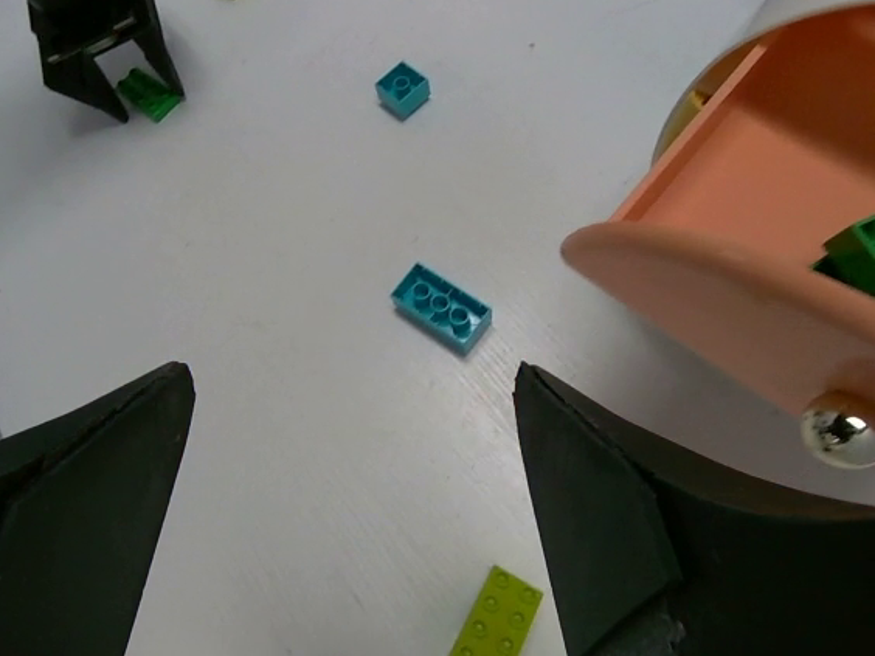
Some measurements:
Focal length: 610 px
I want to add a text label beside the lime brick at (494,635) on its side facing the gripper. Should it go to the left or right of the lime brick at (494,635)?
left

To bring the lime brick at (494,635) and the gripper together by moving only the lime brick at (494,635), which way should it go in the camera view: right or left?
left

